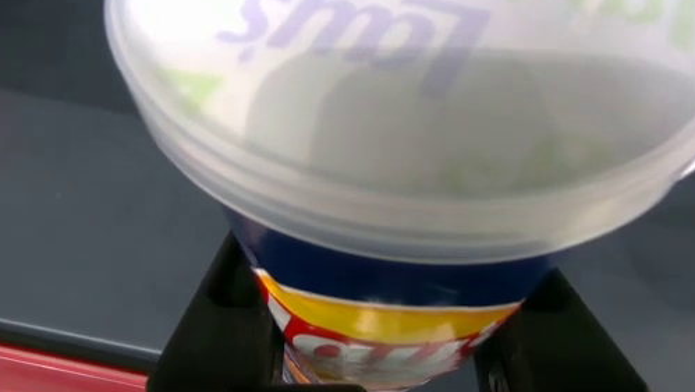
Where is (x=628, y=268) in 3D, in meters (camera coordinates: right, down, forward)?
(0.166, 0.043, 0.275)

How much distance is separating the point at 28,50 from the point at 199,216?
0.184 meters

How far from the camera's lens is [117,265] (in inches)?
9.31

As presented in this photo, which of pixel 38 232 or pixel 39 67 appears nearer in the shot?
pixel 38 232

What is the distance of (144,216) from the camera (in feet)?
0.829

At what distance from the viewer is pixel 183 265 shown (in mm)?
241

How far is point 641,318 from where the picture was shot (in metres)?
0.259

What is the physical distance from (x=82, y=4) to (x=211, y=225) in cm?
21.9

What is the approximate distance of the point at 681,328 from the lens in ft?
0.853

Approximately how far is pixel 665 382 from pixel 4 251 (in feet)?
1.144

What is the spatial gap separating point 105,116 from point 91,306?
125mm

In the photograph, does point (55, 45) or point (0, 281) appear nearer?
point (0, 281)

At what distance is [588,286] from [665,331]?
0.045 m

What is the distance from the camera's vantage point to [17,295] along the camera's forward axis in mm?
222

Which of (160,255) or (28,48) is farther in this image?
(28,48)

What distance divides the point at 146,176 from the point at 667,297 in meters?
0.310

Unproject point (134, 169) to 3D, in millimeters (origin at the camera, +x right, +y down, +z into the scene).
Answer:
(-126, -15, 267)

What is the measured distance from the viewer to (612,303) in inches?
10.32

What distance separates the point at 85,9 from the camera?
0.336 metres

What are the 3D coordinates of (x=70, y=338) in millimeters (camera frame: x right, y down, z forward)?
(-132, 68, 215)

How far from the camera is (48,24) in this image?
322 millimetres
